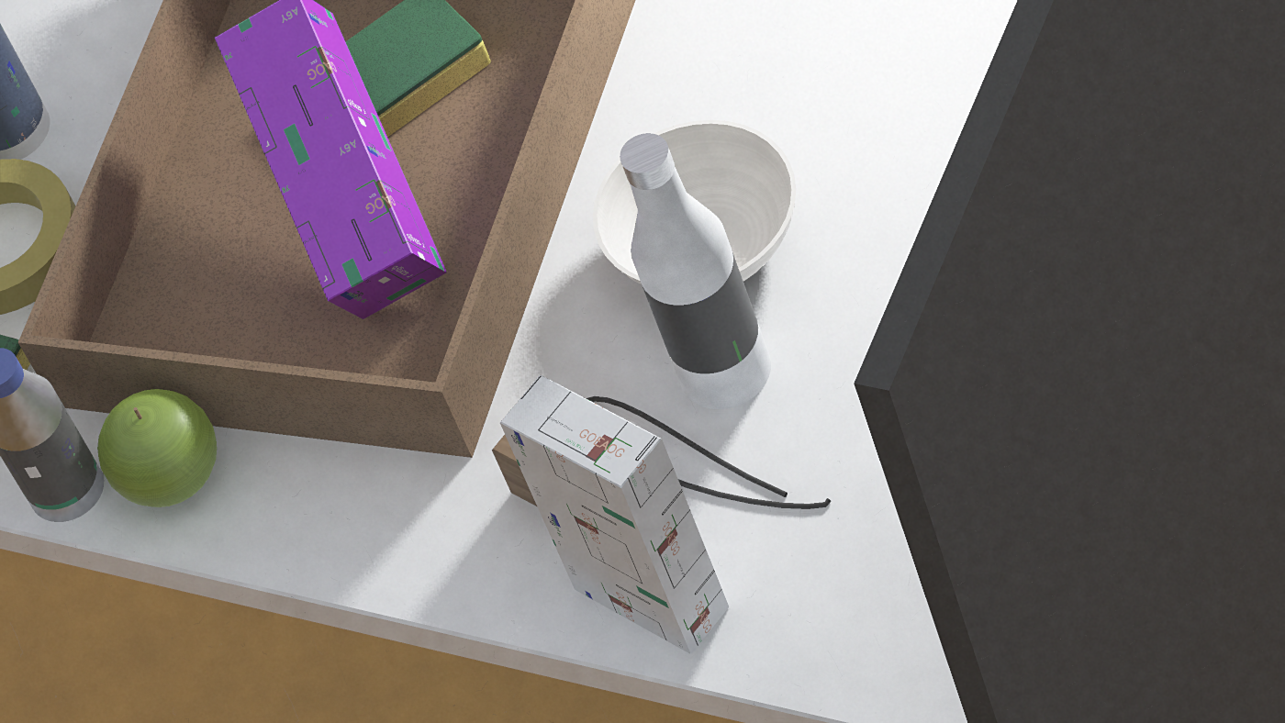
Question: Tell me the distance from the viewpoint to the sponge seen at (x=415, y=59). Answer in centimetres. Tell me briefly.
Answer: 312 centimeters, roughly.

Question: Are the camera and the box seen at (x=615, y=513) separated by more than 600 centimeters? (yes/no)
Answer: no

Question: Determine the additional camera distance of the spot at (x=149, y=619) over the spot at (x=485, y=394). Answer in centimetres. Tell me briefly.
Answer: Around 82 centimeters deeper.

